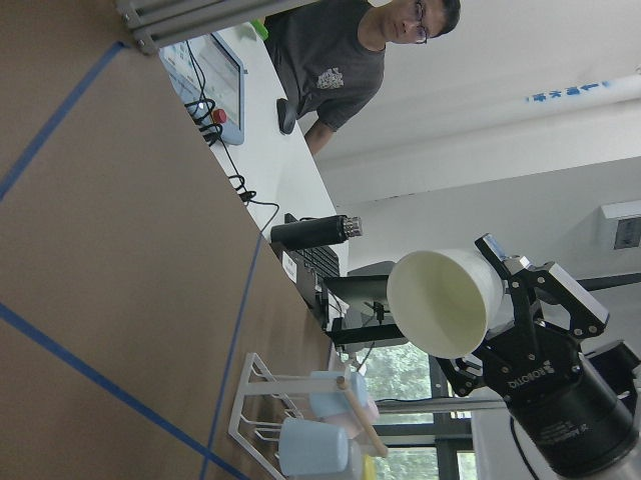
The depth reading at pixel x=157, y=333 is 556 mm.
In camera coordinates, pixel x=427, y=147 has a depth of 2597 mm.
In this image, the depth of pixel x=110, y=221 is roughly 508 mm.
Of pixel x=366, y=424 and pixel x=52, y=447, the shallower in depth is pixel x=52, y=447.
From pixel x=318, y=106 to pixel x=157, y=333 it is 1407 mm.
